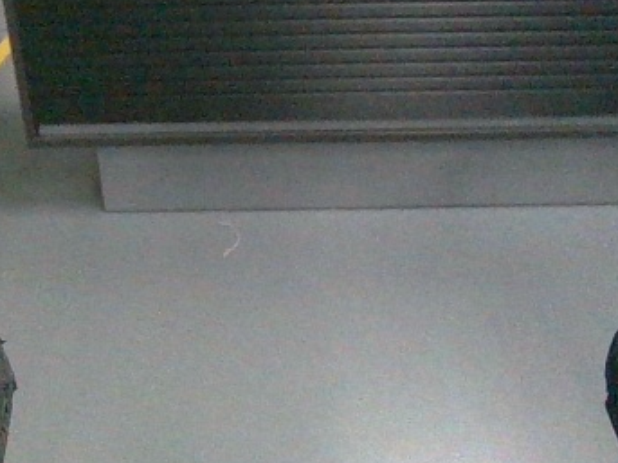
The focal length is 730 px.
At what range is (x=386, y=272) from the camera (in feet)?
3.651

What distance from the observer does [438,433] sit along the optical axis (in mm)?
851

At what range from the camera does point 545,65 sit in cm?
106.6

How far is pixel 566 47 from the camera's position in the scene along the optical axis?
1.052 meters

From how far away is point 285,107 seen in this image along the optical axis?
3.496 feet

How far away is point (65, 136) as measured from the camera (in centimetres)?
105.1

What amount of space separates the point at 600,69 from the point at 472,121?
18.7 cm

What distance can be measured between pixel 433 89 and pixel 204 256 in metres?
0.430

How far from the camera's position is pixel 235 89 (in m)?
1.043

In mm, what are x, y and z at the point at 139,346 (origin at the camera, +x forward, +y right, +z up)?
(959, -227, -155)

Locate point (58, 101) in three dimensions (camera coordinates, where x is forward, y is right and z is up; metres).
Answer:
(1.030, -0.367, 0.191)

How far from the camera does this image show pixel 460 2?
3.305 ft

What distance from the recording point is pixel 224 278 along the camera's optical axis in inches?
42.99

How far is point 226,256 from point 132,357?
25.8cm

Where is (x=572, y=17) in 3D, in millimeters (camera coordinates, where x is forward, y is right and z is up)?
(1027, 359, 296)

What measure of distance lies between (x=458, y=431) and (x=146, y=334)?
420 millimetres

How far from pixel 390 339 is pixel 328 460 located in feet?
0.734
